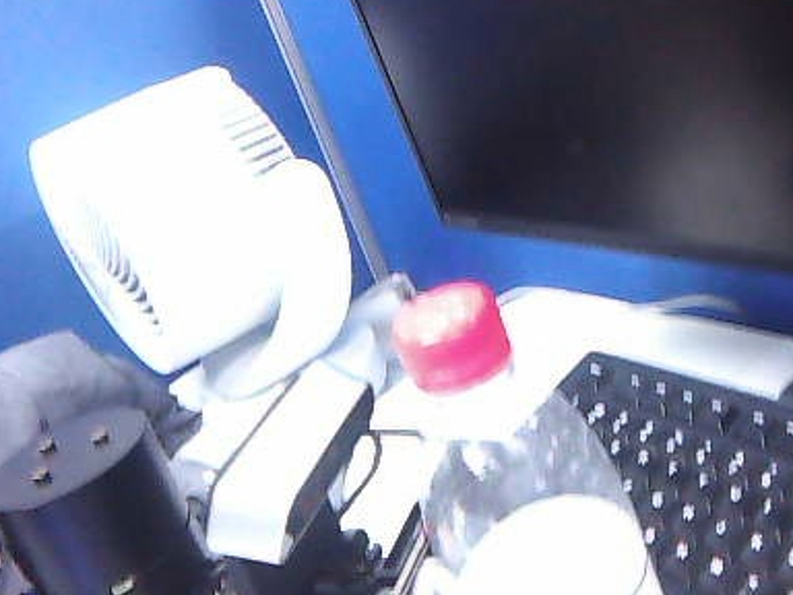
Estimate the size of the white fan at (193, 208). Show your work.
Physical size ≈ 24.4 cm
Edges: (136, 93), (278, 378)
Size in pixels = sqrt((278 - 136)^2 + (378 - 93)^2) = 318 px
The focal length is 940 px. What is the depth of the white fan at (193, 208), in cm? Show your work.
Distance from the camera = focal length * physical size / size in pixels = 940 * 24.4 / 318 = 72.1 cm
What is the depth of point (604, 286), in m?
0.74
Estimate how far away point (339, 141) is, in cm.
93.5
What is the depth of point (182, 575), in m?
0.35
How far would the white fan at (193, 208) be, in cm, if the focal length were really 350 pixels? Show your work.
Distance from the camera = focal length * physical size / size in pixels = 350 * 24.4 / 318 = 26.9 cm
